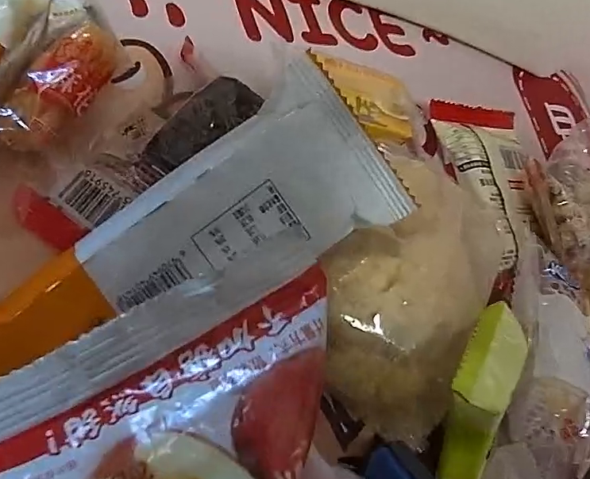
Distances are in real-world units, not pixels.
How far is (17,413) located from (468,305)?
135 mm

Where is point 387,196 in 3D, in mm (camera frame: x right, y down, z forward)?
(26, -12, 136)

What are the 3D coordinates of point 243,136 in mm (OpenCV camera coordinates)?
(-12, -26, 120)

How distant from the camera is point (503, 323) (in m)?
0.143

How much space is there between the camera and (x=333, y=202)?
0.420ft

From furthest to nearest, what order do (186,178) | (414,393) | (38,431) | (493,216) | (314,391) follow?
(493,216)
(414,393)
(186,178)
(314,391)
(38,431)

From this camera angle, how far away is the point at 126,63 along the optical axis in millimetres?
159

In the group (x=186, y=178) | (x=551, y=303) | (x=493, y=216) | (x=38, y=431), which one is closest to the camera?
(x=38, y=431)

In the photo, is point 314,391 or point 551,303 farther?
point 551,303

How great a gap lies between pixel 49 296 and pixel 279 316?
56 mm

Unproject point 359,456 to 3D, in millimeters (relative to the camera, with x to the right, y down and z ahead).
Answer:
(25, 73, 156)

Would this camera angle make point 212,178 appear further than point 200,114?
No

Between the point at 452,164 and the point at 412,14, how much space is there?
8.2cm

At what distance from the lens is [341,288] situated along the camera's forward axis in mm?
136

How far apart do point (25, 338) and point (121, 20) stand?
0.407 feet

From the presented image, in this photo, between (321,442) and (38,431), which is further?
(321,442)

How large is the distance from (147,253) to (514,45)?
24.3 centimetres

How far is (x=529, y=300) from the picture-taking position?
0.170 m

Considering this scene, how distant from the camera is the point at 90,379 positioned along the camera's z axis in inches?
3.05

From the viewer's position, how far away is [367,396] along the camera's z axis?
144 mm

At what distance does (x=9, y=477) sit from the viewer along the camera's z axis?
0.224 feet

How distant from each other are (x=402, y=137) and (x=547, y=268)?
7.6cm

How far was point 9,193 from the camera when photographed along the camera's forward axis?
12.9cm
